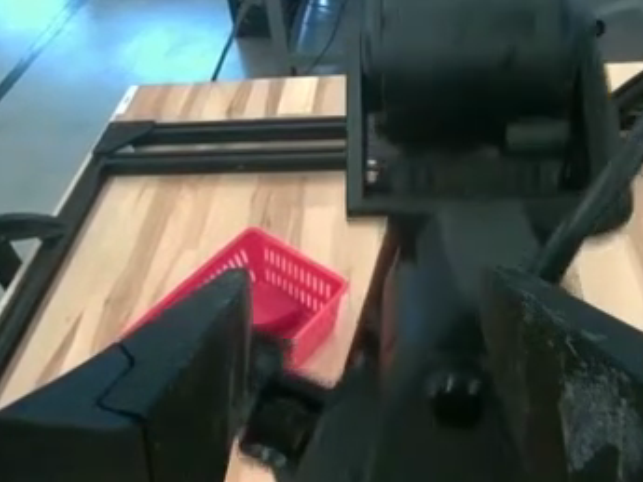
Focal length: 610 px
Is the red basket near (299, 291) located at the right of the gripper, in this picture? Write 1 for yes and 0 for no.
0
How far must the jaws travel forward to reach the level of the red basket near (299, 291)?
36.5 centimeters
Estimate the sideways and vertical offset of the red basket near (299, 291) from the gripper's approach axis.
left: 2.7 centimeters; down: 20.7 centimeters
